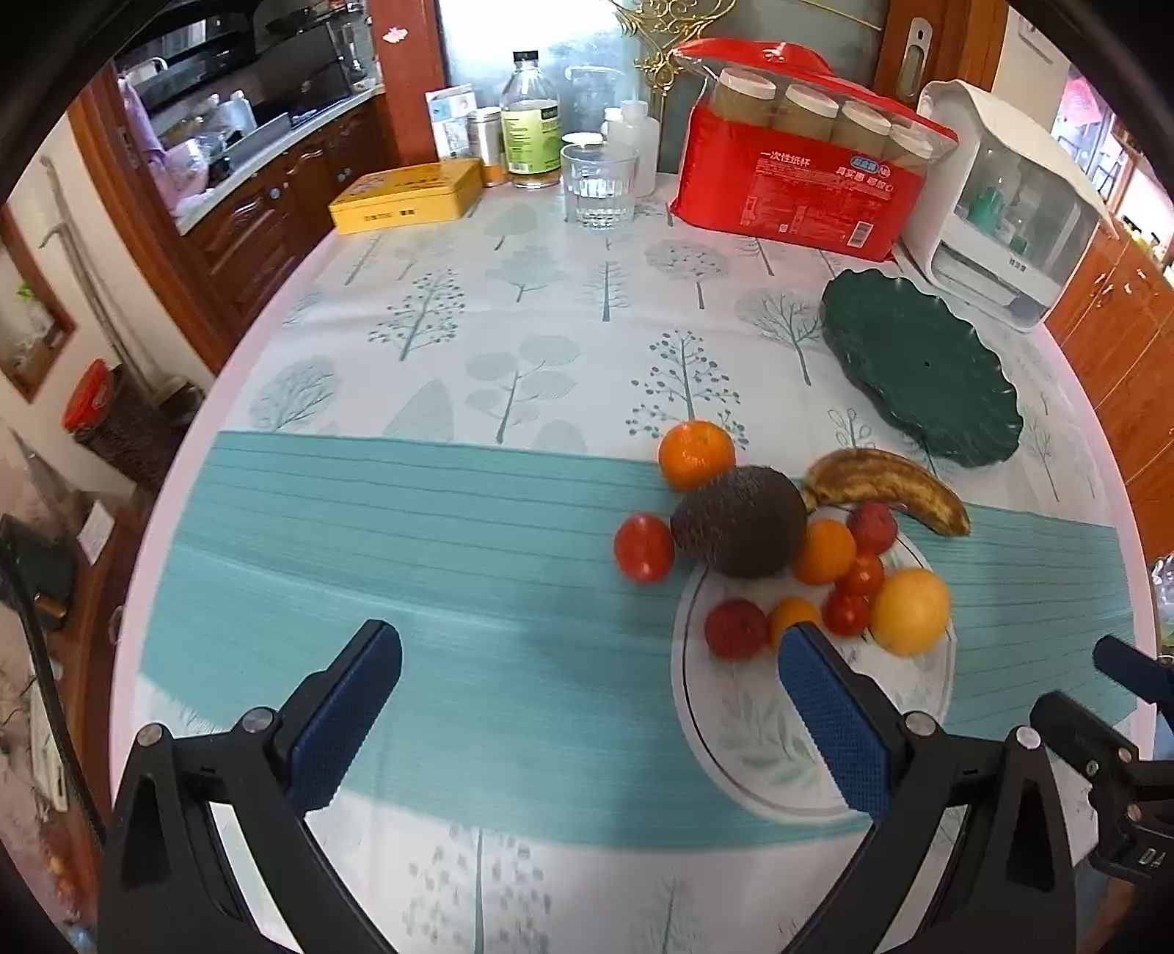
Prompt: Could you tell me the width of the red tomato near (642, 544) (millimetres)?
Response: 32 millimetres

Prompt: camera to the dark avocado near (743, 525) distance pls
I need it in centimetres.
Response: 21.0 centimetres

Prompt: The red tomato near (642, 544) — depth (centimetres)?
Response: 23.3 centimetres

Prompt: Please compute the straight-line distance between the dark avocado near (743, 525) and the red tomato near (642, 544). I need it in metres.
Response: 0.054 metres

